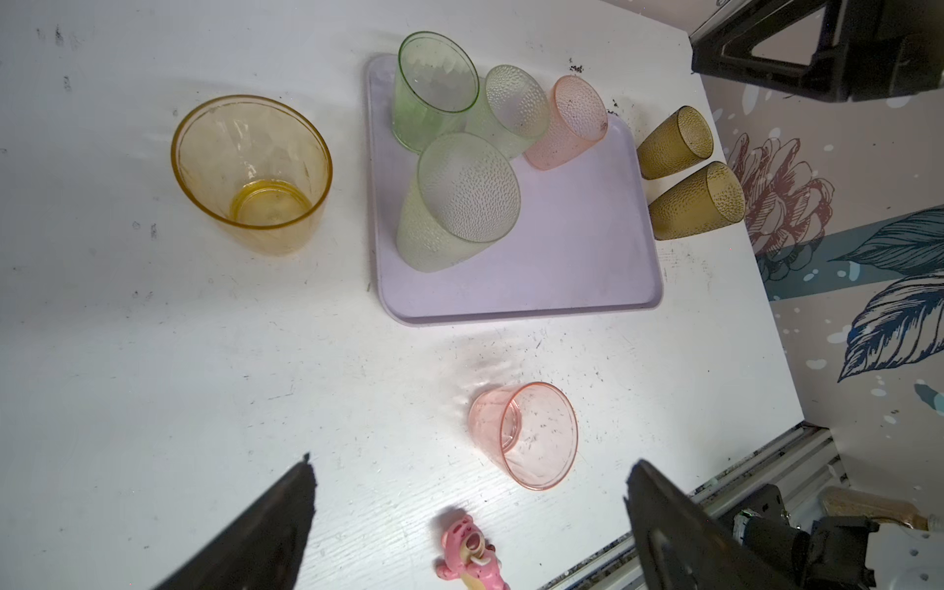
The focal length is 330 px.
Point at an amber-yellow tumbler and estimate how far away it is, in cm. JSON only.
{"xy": [703, 203], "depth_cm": 39.9}
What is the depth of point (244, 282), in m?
0.26
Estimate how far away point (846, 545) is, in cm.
33.0
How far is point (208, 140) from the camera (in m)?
0.21
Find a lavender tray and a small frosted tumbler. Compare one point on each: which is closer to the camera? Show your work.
Lavender tray: pixel (575, 261), depth: about 41.0 cm
Small frosted tumbler: pixel (522, 421), depth: about 32.7 cm
Depths: 32.7 < 41.0
Answer: small frosted tumbler
